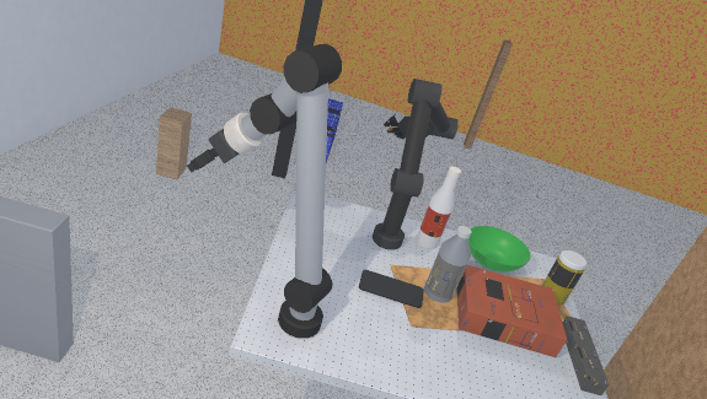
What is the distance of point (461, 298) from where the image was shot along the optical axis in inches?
52.50

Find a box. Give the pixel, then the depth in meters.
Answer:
(509,311), 1.289 meters

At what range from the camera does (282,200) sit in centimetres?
293.2

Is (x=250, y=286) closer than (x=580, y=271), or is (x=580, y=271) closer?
(x=580, y=271)

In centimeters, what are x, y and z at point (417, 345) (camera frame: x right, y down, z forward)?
(13.3, 30.9, 121.2)

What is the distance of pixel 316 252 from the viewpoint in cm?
106.3

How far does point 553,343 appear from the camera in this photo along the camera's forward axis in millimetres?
1268

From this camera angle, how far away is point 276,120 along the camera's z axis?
99.3cm

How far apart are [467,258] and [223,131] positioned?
0.612 meters

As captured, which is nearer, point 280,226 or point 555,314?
point 555,314

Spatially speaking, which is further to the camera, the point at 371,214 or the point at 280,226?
the point at 371,214

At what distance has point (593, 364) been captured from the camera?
1.249 metres

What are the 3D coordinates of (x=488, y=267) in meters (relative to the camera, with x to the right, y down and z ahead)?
(0.339, 0.171, 1.470)

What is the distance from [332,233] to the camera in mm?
1474

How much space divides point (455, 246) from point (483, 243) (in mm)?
326

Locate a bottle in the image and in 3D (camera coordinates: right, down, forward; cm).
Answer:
(438, 211), at (21.4, 3.1, 146.4)

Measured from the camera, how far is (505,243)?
1578mm

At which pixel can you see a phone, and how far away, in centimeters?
[391,289], 133.0 centimeters

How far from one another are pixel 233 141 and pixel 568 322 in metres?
0.872

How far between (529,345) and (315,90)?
2.491ft
